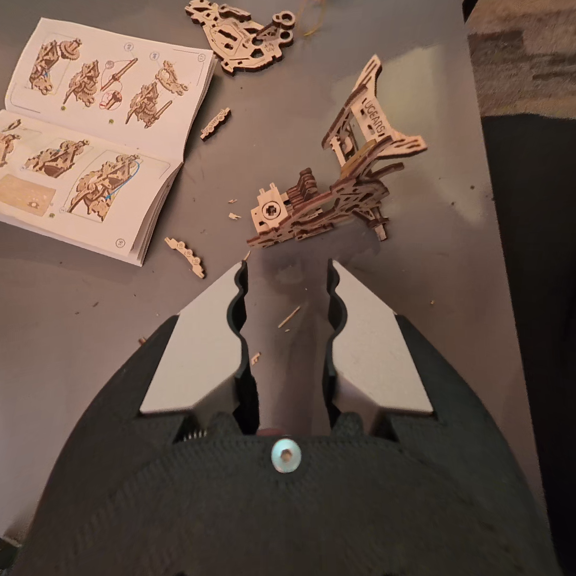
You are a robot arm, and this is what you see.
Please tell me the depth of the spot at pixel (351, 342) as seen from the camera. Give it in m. 0.080 m
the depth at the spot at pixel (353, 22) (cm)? 19.8 cm
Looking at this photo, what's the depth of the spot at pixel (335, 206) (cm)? 15.0 cm
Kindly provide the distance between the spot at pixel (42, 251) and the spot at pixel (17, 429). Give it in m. 0.130 m
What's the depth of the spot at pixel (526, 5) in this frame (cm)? 95.3 cm
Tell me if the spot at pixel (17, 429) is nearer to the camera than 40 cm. yes
